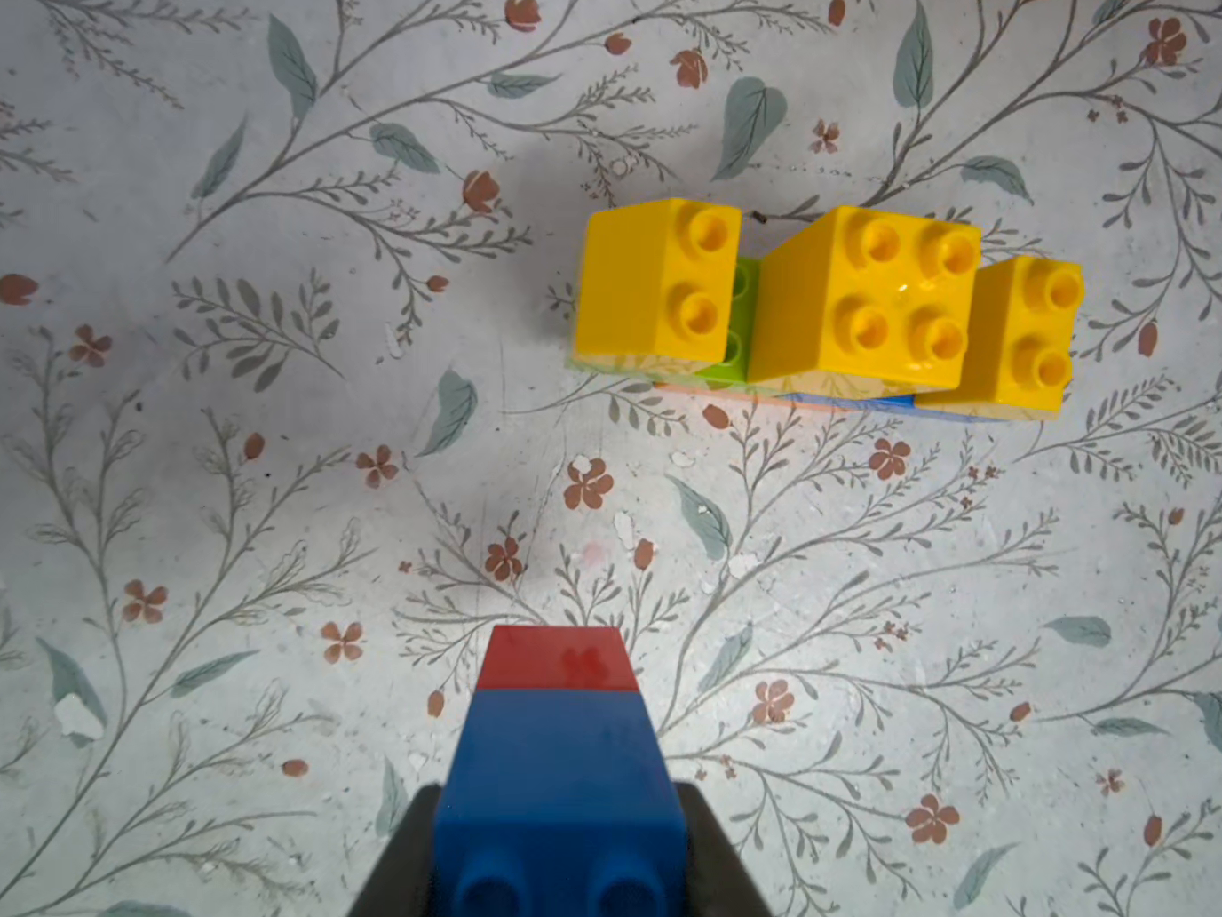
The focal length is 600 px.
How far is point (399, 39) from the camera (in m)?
0.18
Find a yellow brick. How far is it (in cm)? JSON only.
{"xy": [869, 280], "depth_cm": 12.4}
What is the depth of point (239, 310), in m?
0.18
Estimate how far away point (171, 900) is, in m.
0.19
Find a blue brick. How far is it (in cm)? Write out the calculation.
Location: (561, 835)
Opposite edges: (434, 852), (685, 854)
Size in the image = √((685 - 434)² + (854 - 852)²) = 251 px
True size ≈ 3.0 cm
Distance from the camera = focal length · true size / size in the image = 600 · 3.0 / 251 = 7.2 cm
